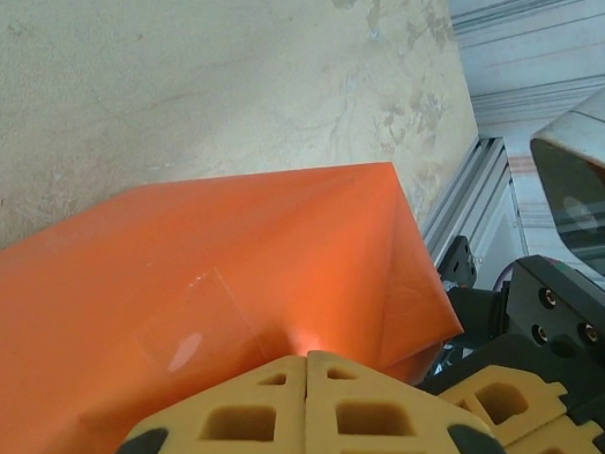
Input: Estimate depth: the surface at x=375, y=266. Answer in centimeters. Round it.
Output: It's roughly 12 cm from the lens.
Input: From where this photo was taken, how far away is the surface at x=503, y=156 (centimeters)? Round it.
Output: Roughly 66 cm from the viewpoint.
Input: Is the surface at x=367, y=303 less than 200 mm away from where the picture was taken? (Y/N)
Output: Y
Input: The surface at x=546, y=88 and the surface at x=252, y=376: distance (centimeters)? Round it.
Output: Around 64 cm.
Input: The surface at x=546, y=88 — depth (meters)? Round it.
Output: 0.58 m from the camera.
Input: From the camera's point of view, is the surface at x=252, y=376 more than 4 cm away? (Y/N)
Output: Y
